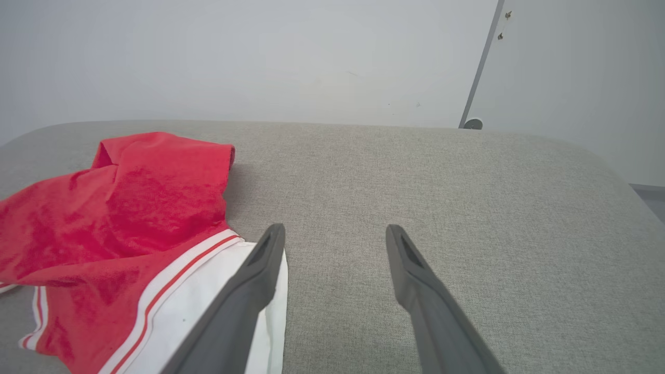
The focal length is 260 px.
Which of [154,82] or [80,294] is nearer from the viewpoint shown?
[80,294]

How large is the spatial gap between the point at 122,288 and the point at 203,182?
0.10 m

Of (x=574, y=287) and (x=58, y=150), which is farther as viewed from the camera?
(x=58, y=150)

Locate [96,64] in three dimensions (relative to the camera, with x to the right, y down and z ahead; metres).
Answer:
(-0.539, -0.281, 0.567)

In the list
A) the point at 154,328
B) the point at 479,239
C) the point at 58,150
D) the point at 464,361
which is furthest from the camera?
the point at 58,150

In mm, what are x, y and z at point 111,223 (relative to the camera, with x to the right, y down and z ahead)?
(-185, 31, 212)

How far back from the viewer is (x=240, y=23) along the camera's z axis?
49.3 cm

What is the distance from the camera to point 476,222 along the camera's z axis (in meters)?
0.26

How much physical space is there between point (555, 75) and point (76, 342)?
846mm

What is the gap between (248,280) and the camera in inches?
3.05

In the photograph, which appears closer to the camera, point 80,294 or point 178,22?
point 80,294

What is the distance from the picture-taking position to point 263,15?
0.48m

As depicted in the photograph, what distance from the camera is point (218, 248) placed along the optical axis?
0.22 meters

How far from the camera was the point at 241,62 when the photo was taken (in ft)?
1.78

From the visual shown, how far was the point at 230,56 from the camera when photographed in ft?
1.76

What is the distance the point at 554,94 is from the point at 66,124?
3.413 ft

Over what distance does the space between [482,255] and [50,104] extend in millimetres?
1024

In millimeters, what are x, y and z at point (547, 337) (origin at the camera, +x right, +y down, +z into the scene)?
(162, 113, 186)

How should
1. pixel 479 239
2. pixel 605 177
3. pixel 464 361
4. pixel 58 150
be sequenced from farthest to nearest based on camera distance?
pixel 58 150, pixel 605 177, pixel 479 239, pixel 464 361

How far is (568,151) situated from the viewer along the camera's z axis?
368 mm

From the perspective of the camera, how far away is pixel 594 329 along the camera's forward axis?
0.619 feet

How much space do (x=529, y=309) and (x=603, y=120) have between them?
26.53 inches

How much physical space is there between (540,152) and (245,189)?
0.40 m
